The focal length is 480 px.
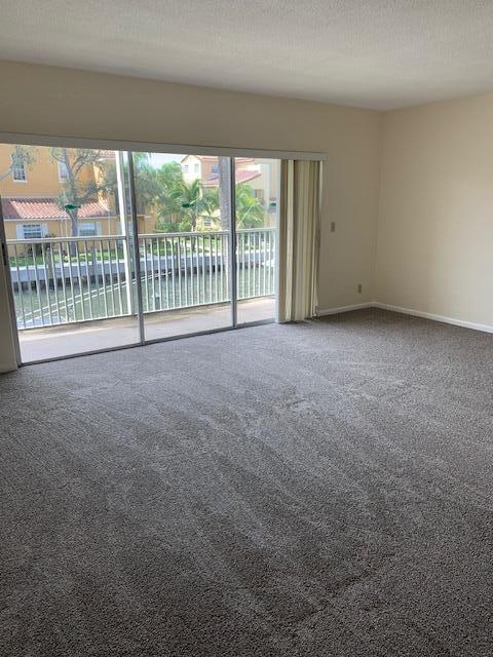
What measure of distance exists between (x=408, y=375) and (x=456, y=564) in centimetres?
212

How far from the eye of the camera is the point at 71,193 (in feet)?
15.8

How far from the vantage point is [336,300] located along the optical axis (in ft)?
19.6

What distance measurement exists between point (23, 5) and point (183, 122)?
6.51 ft

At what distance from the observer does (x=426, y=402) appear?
339 centimetres

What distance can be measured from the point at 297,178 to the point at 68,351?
299cm

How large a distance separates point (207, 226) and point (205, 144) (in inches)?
54.8

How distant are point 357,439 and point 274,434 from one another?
505 millimetres

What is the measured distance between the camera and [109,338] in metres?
4.94

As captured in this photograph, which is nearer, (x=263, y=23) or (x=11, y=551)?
(x=11, y=551)

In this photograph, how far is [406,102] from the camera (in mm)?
5121

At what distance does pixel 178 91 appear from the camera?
4.26 m

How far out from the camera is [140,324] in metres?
4.70

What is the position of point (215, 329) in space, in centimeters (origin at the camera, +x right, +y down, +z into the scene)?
(-34, 1, 526)

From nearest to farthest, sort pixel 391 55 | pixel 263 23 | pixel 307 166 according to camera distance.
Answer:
1. pixel 263 23
2. pixel 391 55
3. pixel 307 166

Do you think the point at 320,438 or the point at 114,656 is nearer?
the point at 114,656

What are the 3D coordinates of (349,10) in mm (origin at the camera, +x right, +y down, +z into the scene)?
(549, -1690, 2543)

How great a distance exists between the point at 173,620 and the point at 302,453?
127 cm

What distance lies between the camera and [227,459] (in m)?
2.69

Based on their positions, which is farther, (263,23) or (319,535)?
(263,23)

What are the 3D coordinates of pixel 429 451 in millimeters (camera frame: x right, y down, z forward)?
(1058, 708, 2760)

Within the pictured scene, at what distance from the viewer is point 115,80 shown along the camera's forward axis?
12.9 ft

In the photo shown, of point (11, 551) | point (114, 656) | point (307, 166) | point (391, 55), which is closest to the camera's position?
point (114, 656)
